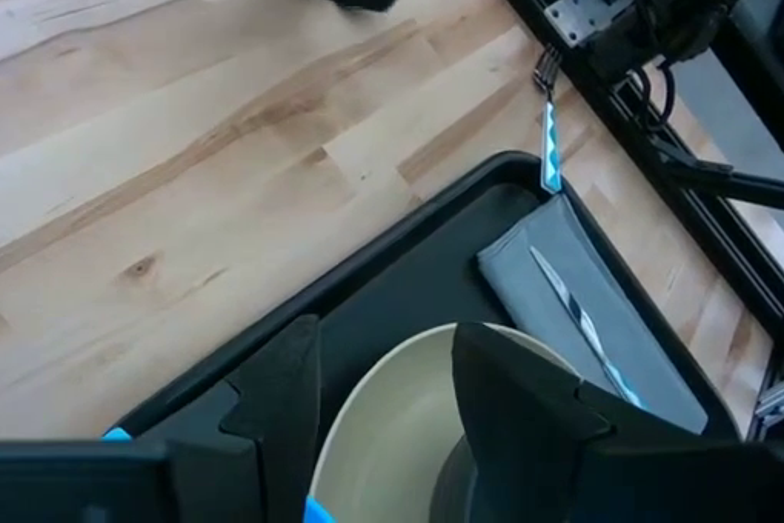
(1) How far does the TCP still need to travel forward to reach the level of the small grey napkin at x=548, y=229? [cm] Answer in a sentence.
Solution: The small grey napkin is 32.0 cm ahead.
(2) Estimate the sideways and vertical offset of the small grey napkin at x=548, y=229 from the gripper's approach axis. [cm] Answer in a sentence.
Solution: The gripper should go 16.9 cm right and 7.4 cm down.
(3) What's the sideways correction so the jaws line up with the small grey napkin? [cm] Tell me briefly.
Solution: Maybe 16.9 cm right.
